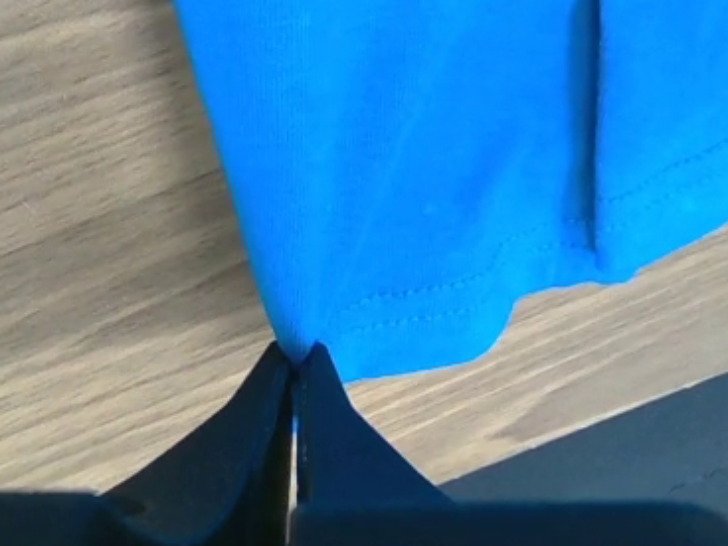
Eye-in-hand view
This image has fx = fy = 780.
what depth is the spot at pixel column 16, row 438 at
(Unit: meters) 0.167 m
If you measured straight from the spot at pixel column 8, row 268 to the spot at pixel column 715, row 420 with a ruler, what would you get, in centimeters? 22.9 cm
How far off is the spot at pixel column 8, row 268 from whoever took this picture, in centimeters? 13.6 cm
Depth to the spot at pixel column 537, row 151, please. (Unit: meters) 0.150 m
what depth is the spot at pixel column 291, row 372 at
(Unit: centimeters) 12.3 cm
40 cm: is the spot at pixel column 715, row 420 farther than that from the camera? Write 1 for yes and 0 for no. 0
